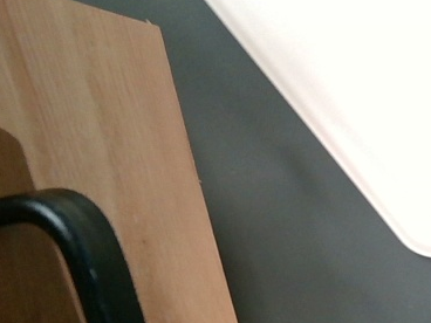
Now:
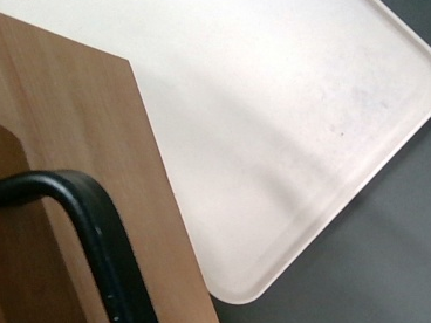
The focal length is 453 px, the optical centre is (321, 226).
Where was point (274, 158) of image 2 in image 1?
out of view
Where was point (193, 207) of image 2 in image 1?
[395, 143]
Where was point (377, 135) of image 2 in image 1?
out of view
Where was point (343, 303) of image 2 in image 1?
out of view
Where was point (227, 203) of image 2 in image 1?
out of view
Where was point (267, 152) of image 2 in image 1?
out of view
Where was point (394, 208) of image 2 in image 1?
out of view
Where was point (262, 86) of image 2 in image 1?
out of view
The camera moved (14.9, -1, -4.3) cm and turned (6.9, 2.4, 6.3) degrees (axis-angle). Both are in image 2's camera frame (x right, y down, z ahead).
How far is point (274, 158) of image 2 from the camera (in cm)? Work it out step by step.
Match in image 1: out of view, so can't triangulate
Depth ~ 37.3 cm
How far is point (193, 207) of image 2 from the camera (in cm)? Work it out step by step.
Match in image 1: (395, 143)
Lens distortion: small
With the camera's turn undone = (395, 143) rotated by (-6.9, -2.4, -6.3) degrees = (368, 192)
Shift in x = 368 - 193 = 175 px
Pixels from centre = 368 - 321 = 47 px
Depth = (focal length * move right - pixels from centre * move ahead) / shift = (453 * 14.9 - 47 * (-4.3)) / 175 = (6749.7 - (-202.1)) / 175 = 6951.8 / 175 = 39.7 cm
